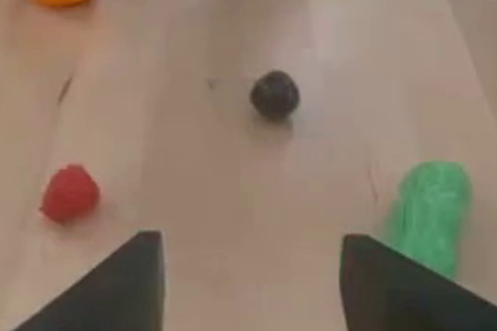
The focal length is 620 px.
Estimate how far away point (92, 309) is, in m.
0.073
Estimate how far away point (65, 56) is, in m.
0.371
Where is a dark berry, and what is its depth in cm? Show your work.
Position in the image: (275, 92)
Edges: (258, 112), (291, 79)
Size in pixels = √((291 − 258)² + (112 − 79)²) = 47 px
Actual size ≈ 2.4 cm
Depth = focal length × actual size ÷ size in pixels = 620 × 2.4 ÷ 47 = 31.7 cm
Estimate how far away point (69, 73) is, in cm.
36.0
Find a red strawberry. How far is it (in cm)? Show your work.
Position in the image: (73, 191)
Edges: (48, 217), (89, 175)
Size in pixels = √((89 − 48)² + (217 − 175)²) = 59 px
Actual size ≈ 2.7 cm
Depth = focal length × actual size ÷ size in pixels = 620 × 2.7 ÷ 59 = 28.4 cm
